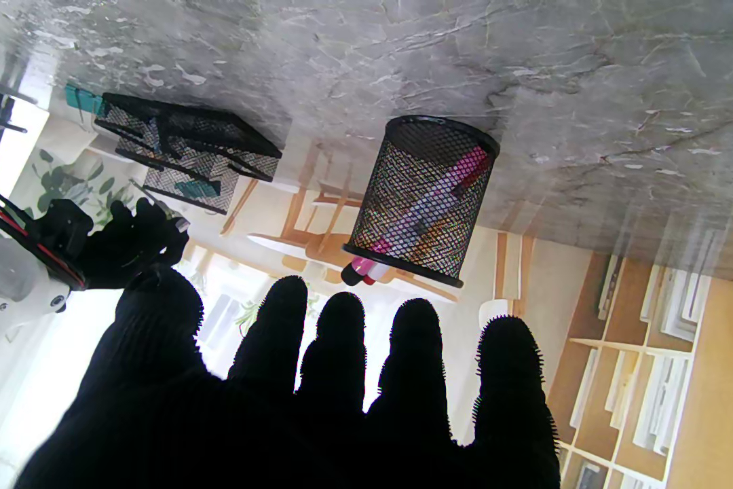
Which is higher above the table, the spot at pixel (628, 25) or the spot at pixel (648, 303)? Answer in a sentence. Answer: The spot at pixel (648, 303) is higher.
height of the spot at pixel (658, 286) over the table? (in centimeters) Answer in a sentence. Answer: It's 2.5 centimeters up.
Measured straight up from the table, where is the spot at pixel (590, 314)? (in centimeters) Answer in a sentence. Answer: It's 7.5 centimeters up.
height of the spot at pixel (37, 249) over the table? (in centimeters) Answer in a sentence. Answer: It's 18.1 centimeters up.
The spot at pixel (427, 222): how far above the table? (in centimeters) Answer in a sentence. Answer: Its height is 6.3 centimeters.
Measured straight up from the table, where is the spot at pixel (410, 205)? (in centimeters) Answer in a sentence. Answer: It's 5.5 centimeters up.
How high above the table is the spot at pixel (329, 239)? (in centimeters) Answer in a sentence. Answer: Its height is 7.8 centimeters.
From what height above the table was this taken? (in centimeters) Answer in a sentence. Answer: It's 10.4 centimeters up.
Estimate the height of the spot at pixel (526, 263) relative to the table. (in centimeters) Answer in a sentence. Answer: It's 3.5 centimeters up.
